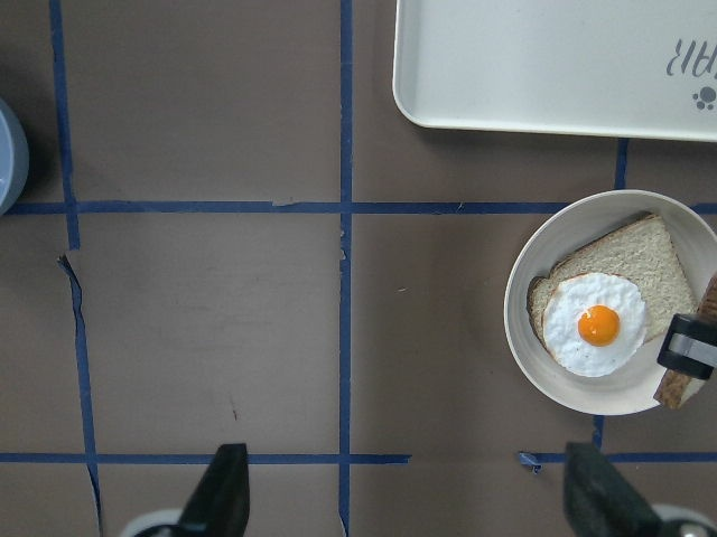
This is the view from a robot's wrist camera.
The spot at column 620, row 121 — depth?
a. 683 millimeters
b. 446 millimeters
b

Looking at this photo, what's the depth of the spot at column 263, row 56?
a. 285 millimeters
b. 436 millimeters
b

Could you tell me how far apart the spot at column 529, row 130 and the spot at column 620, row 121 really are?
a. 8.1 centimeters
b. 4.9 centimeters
a

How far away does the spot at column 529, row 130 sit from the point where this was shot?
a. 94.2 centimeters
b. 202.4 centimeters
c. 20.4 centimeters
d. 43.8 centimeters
d

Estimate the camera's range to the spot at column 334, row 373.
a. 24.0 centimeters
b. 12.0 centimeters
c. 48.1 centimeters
c

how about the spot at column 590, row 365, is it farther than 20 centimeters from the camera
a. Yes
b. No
a

